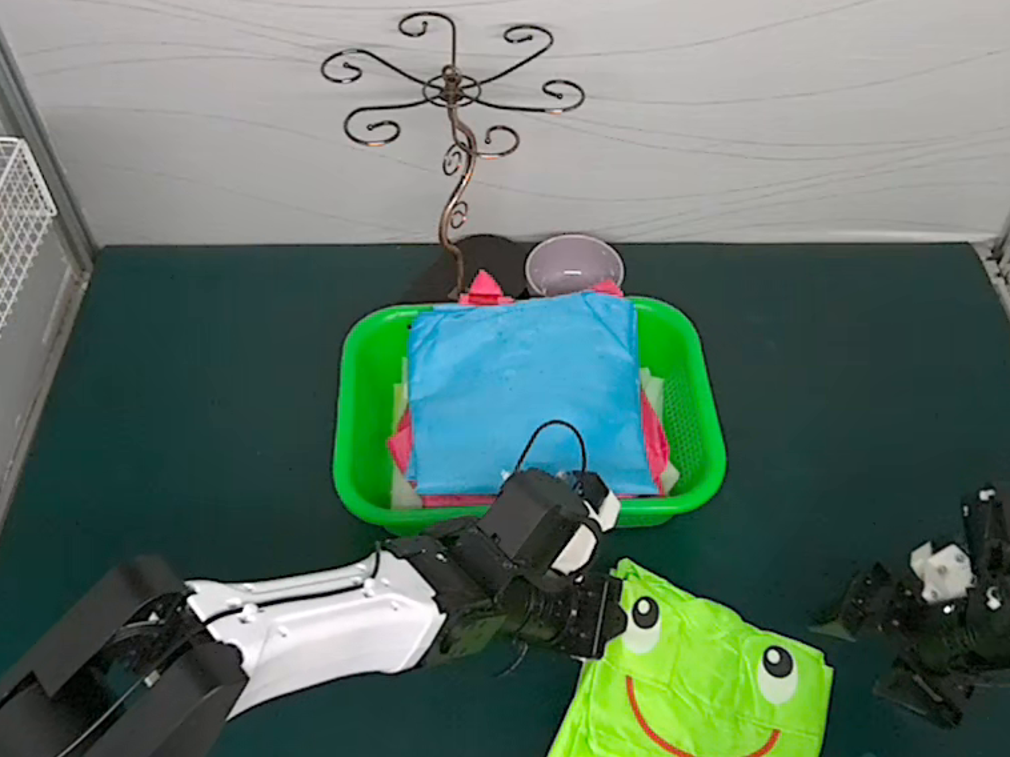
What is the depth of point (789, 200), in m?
1.206
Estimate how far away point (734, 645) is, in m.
0.879
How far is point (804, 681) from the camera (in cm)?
86.9
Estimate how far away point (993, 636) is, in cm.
67.7
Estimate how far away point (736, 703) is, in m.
0.853
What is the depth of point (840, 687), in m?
0.874
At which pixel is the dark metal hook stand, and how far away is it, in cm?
(375, 123), 87.3 cm
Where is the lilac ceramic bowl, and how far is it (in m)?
(554, 264), 1.157 m
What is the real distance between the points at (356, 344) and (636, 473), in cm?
32.0
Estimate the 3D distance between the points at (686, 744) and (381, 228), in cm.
72.9
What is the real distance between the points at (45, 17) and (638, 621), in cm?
84.0
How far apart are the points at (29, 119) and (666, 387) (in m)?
0.766
